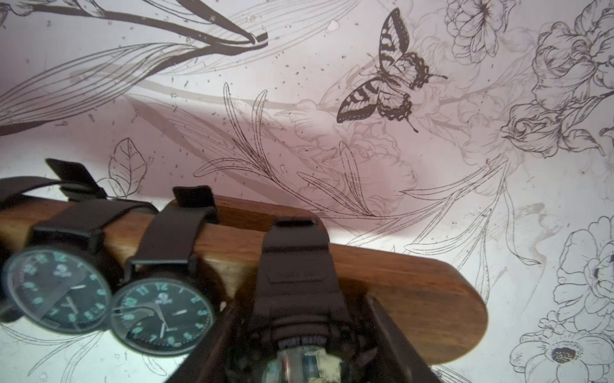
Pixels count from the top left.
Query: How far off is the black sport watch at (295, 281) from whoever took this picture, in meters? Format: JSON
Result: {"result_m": 0.077}
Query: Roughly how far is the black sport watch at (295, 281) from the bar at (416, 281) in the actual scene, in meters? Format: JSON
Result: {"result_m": 0.056}
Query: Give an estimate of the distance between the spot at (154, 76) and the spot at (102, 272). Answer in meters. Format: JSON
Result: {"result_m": 0.143}
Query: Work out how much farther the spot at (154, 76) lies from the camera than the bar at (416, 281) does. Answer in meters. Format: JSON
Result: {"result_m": 0.071}
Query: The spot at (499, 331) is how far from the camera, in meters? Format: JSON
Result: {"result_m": 0.194}
